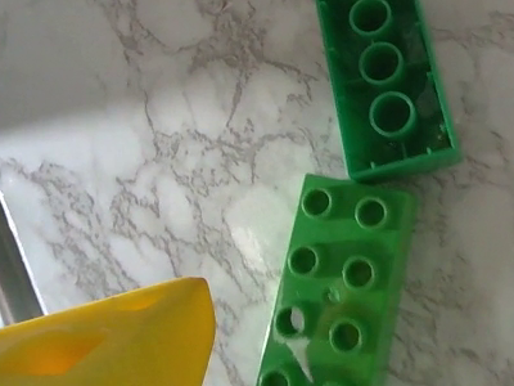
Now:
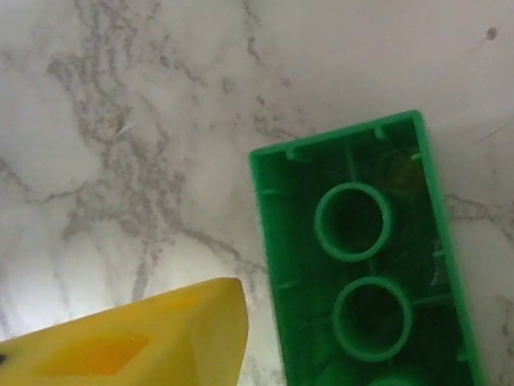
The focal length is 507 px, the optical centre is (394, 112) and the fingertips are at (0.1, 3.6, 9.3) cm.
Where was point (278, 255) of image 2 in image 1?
[329, 35]
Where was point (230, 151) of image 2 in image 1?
[295, 13]
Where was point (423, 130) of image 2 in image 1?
out of view
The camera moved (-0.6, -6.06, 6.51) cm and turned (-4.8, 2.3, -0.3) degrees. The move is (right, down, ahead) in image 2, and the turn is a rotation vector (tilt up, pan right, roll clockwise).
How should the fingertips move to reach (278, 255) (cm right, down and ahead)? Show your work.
Match in image 1: (329, 35)
Lens distortion: small
Corrected for the turn = (329, 35) rotated by (4.8, -2.3, 0.3) degrees = (307, -10)
Disparity in y = -10 − 255 = -265 px
Pixels from centre = -10 − 112 = -122 px
Depth = (focal length × move down − pixels from centre × move ahead) / disparity = (507 × (-6.06) − (-122) × 6.51) / (-265) = (-3072.42 − (-794.22)) / (-265) = -2278.2 / (-265) = 8.6 cm
Right of the camera = (x − centre x) × depth / focal length = (278 − 394) × 8.6 / 507 = -2.0 cm
Down from the camera = (y − centre y) × depth / focal length = (255 − 112) × 8.6 / 507 = 2.4 cm
From the fingertips = (right, down, depth) − fingertips = (-2.0, 2.4, 8.6) − (0.1, 3.6, 9.3) = (-2.1, -1.2, -0.7) cm
Is that point where the fingertips would close? maybe
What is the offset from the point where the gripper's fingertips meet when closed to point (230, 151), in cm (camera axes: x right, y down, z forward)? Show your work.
Match in image 1: (295, 13)
Lens distortion: small
Corrected for the turn = (295, 13) rotated by (4.8, -2.3, 0.3) degrees = (272, -34)
Disparity in y = -34 − 151 = -185 px
Pixels from centre = -34 − 112 = -146 px
Depth = (focal length × move down − pixels from centre × move ahead) / disparity = (507 × (-6.06) − (-146) × 6.51) / (-185) = (-3072.42 − (-950.46)) / (-185) = -2121.96 / (-185) = 11.5 cm
Right of the camera = (x − centre x) × depth / focal length = (230 − 394) × 11.5 / 507 = -3.7 cm
Down from the camera = (y − centre y) × depth / focal length = (151 − 112) × 11.5 / 507 = 0.9 cm
From the fingertips = (right, down, depth) − fingertips = (-3.7, 0.9, 11.5) − (0.1, 3.6, 9.3) = (-3.8, -2.7, 2.2) cm
Is that point where the fingertips would close? no
